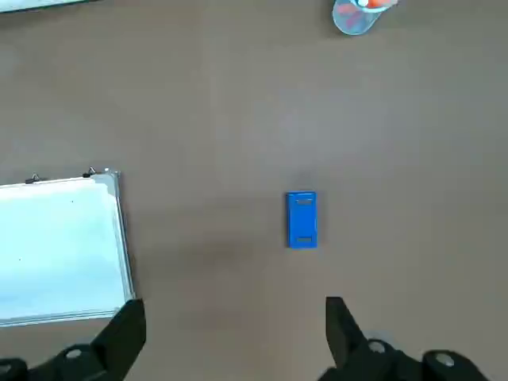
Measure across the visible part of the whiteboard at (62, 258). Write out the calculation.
True span ≈ 29.4 cm
Endpoints: (55, 180), (68, 319)
Span in pixels = √((68 − 55)² + (319 − 180)²) = 140 px
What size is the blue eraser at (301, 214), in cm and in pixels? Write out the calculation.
True span ≈ 10.9 cm
Endpoints: (301, 191), (302, 248)
Span in pixels = √((302 − 301)² + (248 − 191)²) = 57 px
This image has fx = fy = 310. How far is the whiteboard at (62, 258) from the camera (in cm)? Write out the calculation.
Depth = focal length × true span / span in pixels = 310 × 29.4 / 140 = 65.1 cm
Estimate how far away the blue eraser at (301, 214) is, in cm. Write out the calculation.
Depth = focal length × true span / span in pixels = 310 × 10.9 / 57 = 59.3 cm
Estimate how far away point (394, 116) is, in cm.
58.8
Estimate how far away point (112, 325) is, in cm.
11.6
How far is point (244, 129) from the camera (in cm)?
59.8
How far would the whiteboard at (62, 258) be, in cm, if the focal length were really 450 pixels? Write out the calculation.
Depth = focal length × true span / span in pixels = 450 × 29.4 / 140 = 94.5 cm
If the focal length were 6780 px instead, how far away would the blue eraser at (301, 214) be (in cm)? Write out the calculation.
Depth = focal length × true span / span in pixels = 6780 × 10.9 / 57 = 1296.5 cm
